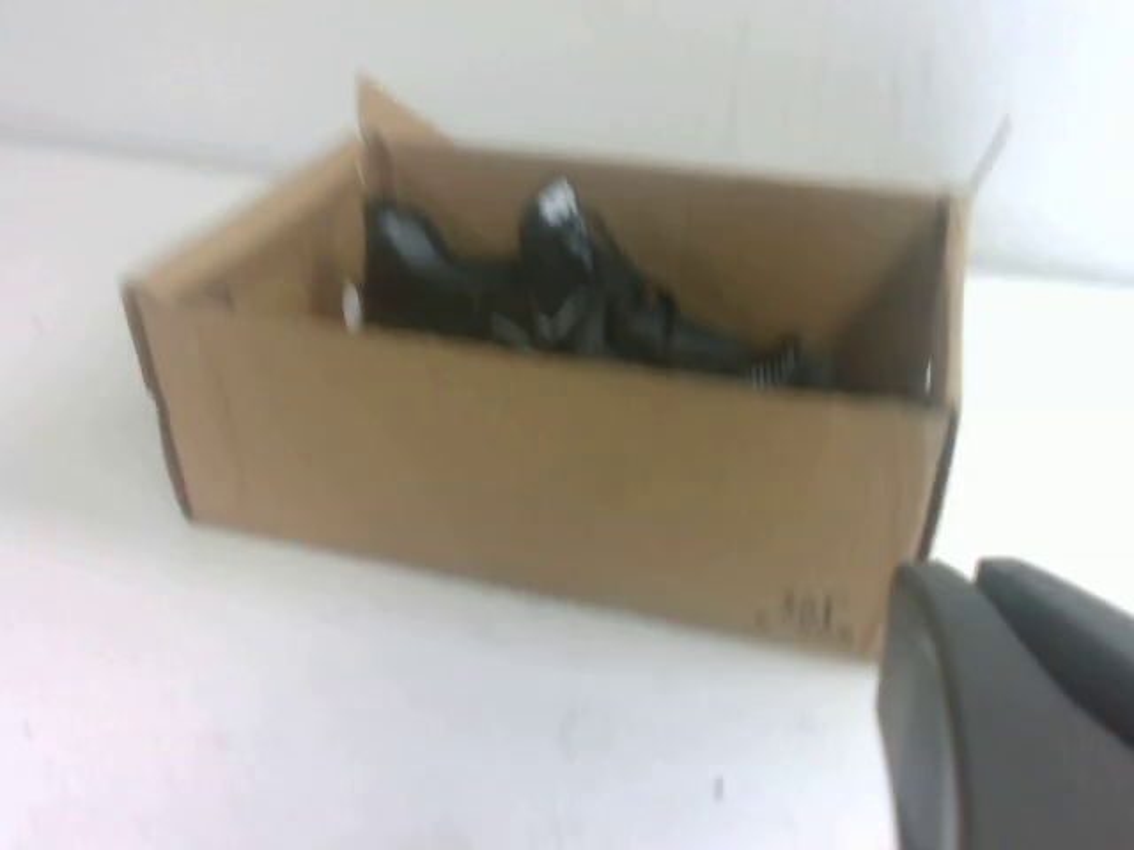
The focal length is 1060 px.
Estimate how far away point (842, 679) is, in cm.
40.7
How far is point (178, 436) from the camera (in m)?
0.47
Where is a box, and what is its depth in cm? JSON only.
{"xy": [711, 503], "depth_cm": 40.0}
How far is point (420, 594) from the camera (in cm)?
45.6
